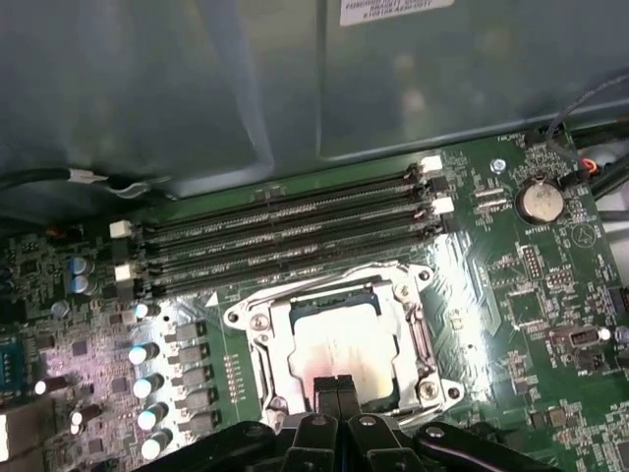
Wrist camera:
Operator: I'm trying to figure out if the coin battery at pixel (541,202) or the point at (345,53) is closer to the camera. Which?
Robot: the point at (345,53)
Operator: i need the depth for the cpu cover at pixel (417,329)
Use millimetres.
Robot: 181 mm
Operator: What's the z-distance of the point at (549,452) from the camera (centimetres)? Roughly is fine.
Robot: 18 cm
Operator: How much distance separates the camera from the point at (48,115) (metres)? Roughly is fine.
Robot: 0.11 m
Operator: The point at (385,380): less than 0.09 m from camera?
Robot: no
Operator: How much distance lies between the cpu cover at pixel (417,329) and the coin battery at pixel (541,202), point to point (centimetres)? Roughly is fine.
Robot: 9 cm
